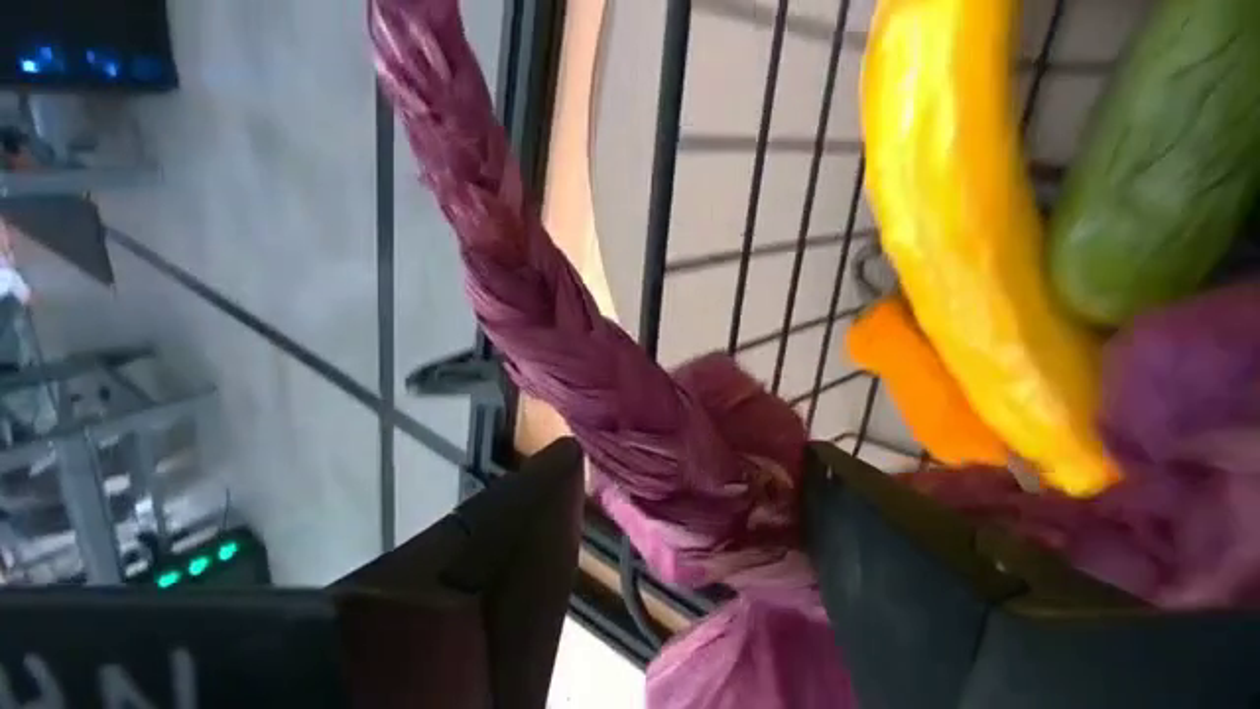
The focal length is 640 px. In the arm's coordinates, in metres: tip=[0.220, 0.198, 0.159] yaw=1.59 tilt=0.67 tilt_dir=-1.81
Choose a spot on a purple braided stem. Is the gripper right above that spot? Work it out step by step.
Purple braided stem: at (690, 463)
Spot straight below the gripper: (707, 465)
Offset right in the image ~ -0.002 m
Offset up in the image ~ 0.001 m
Image right, in the arm's axes = (cos(yaw), sin(yaw)) = (cos(1.59), sin(1.59)) = (-0.019, 1.000)
Image up, in the arm's axes = (-sin(yaw), cos(yaw)) = (-1.000, -0.019)
Move = offset right * image right + offset up * image up = -0.002 * (-0.019, 1.000) + 0.001 * (-1.000, -0.019) = (-0.001, -0.002) m
Target = tip + move = (0.220, 0.198) + (-0.001, -0.002) = (0.219, 0.196) m
Length of the move = sqrt((-0.001)**2 + (-0.002)**2) = 0.002 m
Lined up (within 0.02 m)? 0.002 < 0.02, so yes
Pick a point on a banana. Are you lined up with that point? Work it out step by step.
Banana: at (965, 258)
Spot straight below the gripper: (707, 465)
Offset right in the image ~ 0.019 m
Offset up in the image ~ 0.034 m
Image right, in the arm's axes = (cos(yaw), sin(yaw)) = (cos(1.59), sin(1.59)) = (-0.019, 1.000)
Image up, in the arm's axes = (-sin(yaw), cos(yaw)) = (-1.000, -0.019)
Move = offset right * image right + offset up * image up = 0.019 * (-0.019, 1.000) + 0.034 * (-1.000, -0.019) = (-0.034, 0.018) m
Target = tip + move = (0.220, 0.198) + (-0.034, 0.018) = (0.186, 0.216) m
Length of the move = sqrt((-0.034)**2 + 0.018**2) = 0.038 m
Lined up (within 0.02 m)? 0.038 >= 0.02, so no
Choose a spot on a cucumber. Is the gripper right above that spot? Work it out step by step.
Cucumber: at (1162, 158)
Spot straight below the gripper: (707, 465)
Offset right in the image ~ 0.060 m
Offset up in the image ~ 0.058 m
Image right, in the arm's axes = (cos(yaw), sin(yaw)) = (cos(1.59), sin(1.59)) = (-0.019, 1.000)
Image up, in the arm's axes = (-sin(yaw), cos(yaw)) = (-1.000, -0.019)
Move = offset right * image right + offset up * image up = 0.060 * (-0.019, 1.000) + 0.058 * (-1.000, -0.019) = (-0.059, 0.059) m
Target = tip + move = (0.220, 0.198) + (-0.059, 0.059) = (0.161, 0.257) m
Length of the move = sqrt((-0.059)**2 + 0.059**2) = 0.083 m
Lined up (within 0.02 m)? 0.083 >= 0.02, so no
